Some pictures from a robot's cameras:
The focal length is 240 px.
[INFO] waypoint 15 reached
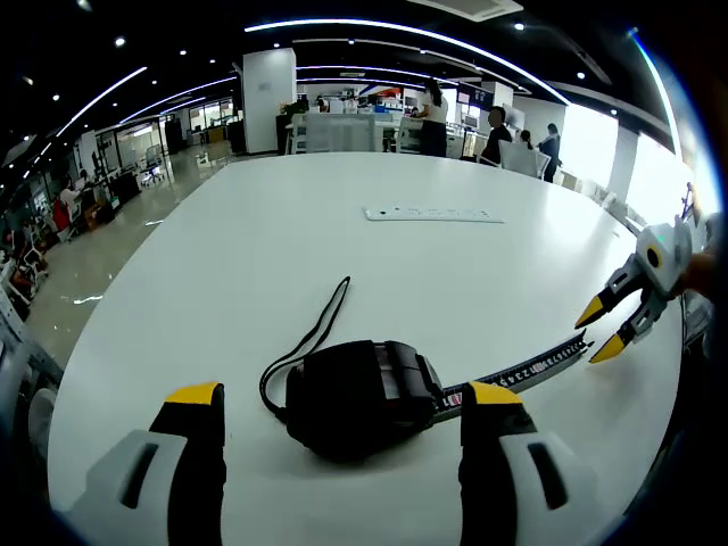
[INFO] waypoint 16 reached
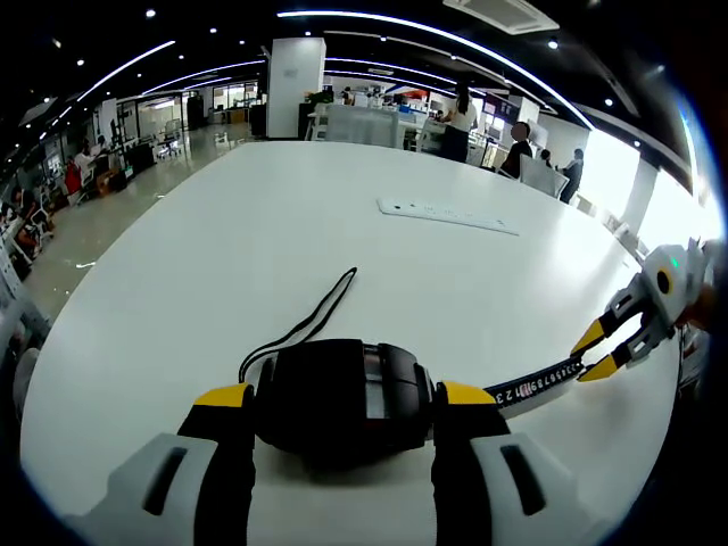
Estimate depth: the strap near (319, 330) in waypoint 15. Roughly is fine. 216 millimeters
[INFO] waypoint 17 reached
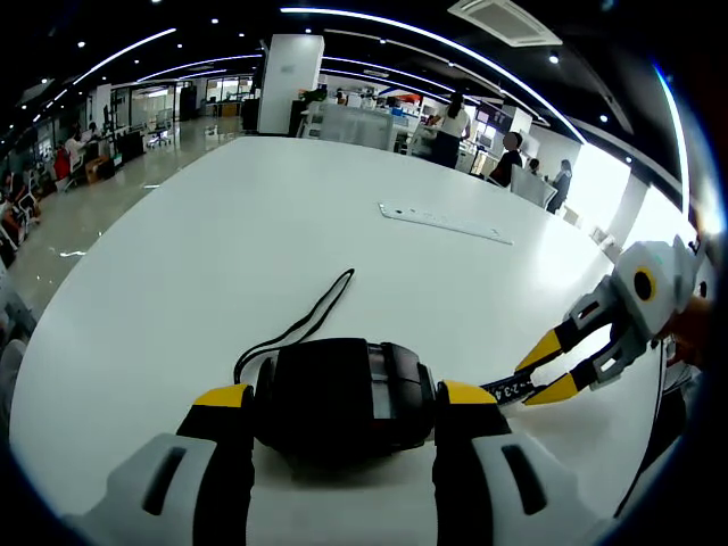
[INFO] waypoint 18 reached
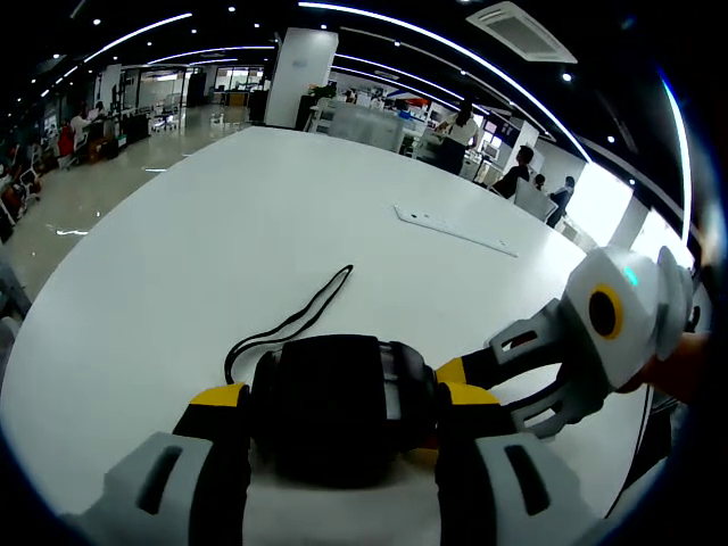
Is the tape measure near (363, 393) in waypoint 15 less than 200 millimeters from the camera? yep
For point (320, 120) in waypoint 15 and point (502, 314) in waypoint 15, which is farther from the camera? point (320, 120) in waypoint 15
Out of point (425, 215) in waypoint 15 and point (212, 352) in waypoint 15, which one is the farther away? point (425, 215) in waypoint 15
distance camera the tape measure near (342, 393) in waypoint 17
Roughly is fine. 81 millimeters
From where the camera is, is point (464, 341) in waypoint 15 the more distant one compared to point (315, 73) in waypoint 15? nope
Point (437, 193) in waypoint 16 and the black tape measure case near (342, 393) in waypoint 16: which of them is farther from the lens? point (437, 193) in waypoint 16
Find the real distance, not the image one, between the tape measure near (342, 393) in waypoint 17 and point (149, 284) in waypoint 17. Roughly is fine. 226 millimeters
